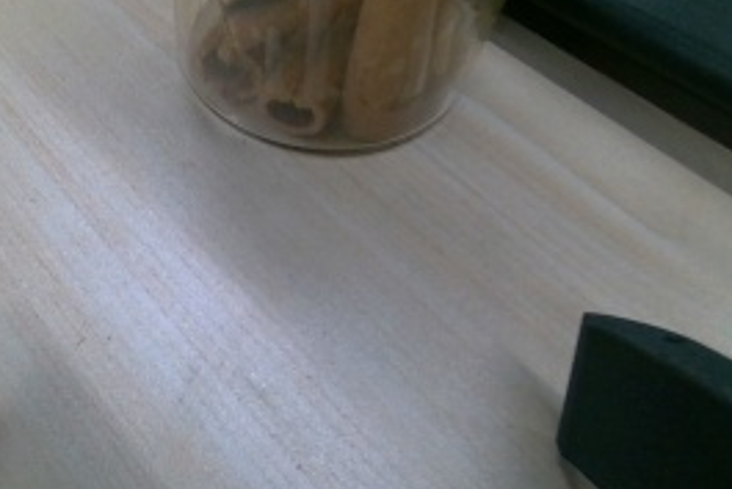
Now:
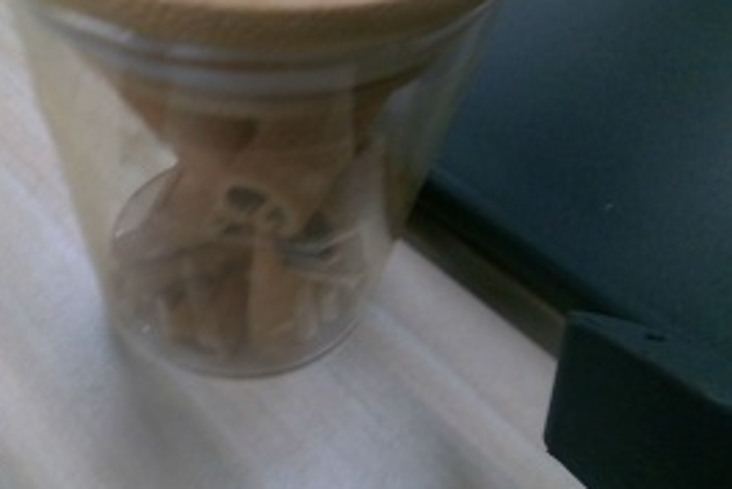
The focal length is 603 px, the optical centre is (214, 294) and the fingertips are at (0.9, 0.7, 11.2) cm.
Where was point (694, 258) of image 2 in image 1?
out of view
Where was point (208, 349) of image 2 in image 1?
[305, 115]
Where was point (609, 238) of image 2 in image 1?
[716, 25]
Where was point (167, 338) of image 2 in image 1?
[261, 107]
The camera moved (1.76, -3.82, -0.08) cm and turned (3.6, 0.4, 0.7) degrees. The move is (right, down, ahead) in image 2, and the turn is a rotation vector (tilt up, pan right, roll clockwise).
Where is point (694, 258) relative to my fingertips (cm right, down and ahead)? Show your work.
Match in image 1: out of view, so can't triangulate
Estimated depth ≈ 13.0 cm
Right of the camera ≈ 10.5 cm
Down from the camera ≈ -0.8 cm
From the fingertips = (right, down, depth) − fingertips = (10.5, -0.8, 13.0) − (0.9, 0.7, 11.2) = (9.6, -1.5, 1.8) cm
Between the fingers? no
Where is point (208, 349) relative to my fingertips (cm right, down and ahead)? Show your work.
Match in image 1: (305, 115)
Lens distortion: small
Without the rotation = (305, 115) rotated by (-3.6, -0.4, -0.7) degrees = (297, 155)
Parallax in y = 155 − 349 = -194 px
Pixels from centre = 155 − 294 = -139 px
Depth = (focal length × move down − pixels from centre × move ahead) / parallax = (603 × (-3.82) − (-139) × (-0.08)) / (-194) = (-2303.46 − 11.12) / (-194) = -2314.58 / (-194) = 11.9 cm
Right of the camera = (x − centre x) × depth / focal length = (208 − 214) × 11.9 / 603 = -0.1 cm
Down from the camera = (y − centre y) × depth / focal length = (349 − 294) × 11.9 / 603 = 1.1 cm
From the fingertips = (right, down, depth) − fingertips = (-0.1, 1.1, 11.9) − (0.9, 0.7, 11.2) = (-1.0, 0.4, 0.7) cm
Between the fingers? maybe
